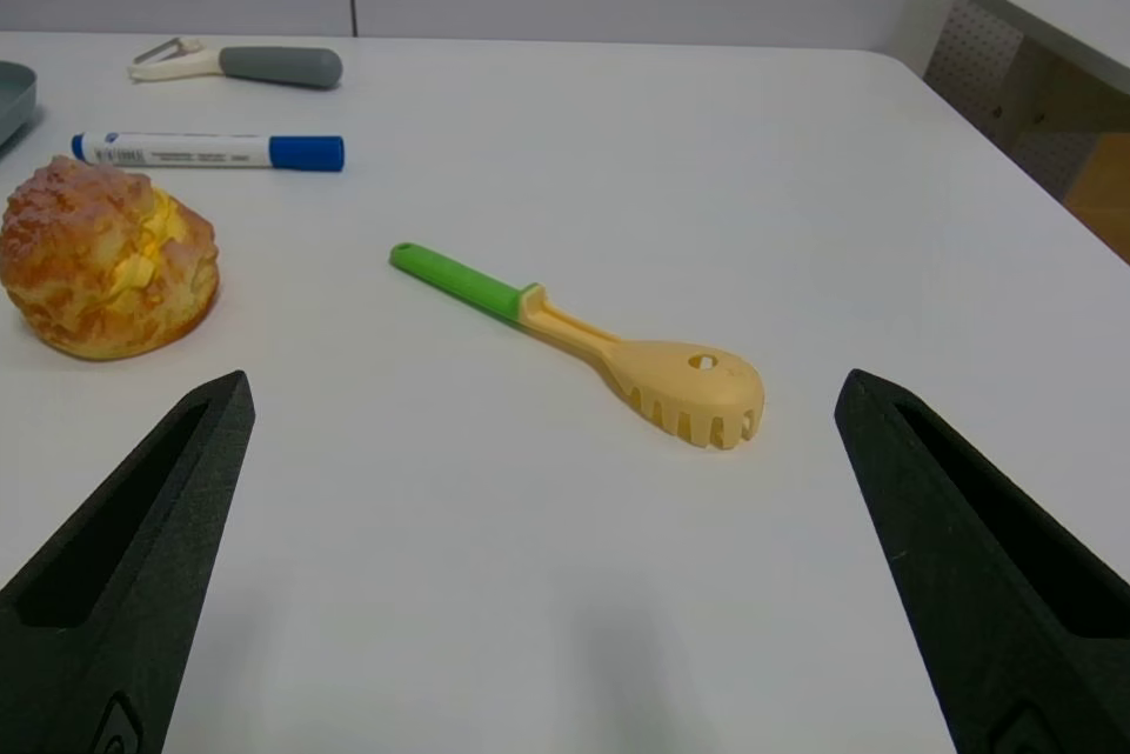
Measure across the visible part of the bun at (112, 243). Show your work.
Actual span ≈ 7.0 cm
Edge pixels: (88, 357), (127, 173)
Span in the image = √((127 − 88)² + (357 − 173)²) = 188 px
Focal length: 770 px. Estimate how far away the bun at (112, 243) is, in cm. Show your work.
Distance = focal length × actual span / span in the image = 770 × 7.0 / 188 = 28.7 cm
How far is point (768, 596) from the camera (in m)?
0.219
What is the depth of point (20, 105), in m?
0.426
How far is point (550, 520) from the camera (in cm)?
23.9
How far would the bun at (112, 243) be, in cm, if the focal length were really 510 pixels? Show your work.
Distance = focal length × actual span / span in the image = 510 × 7.0 / 188 = 19.0 cm
